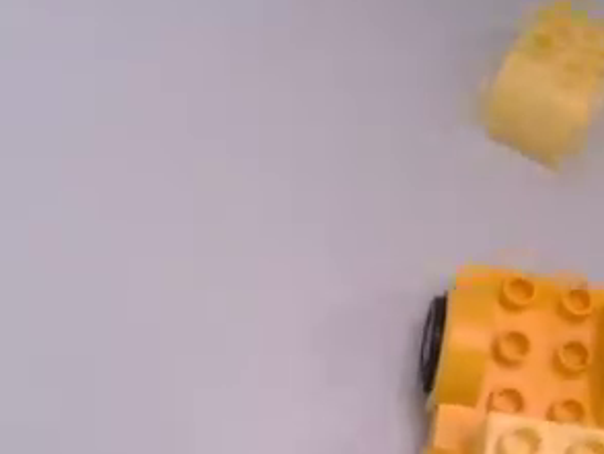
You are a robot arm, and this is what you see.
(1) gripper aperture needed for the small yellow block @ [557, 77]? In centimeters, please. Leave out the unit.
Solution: 3.4
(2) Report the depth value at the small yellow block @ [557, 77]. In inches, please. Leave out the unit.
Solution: 9.8
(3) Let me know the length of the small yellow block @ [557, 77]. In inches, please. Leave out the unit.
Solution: 1.9
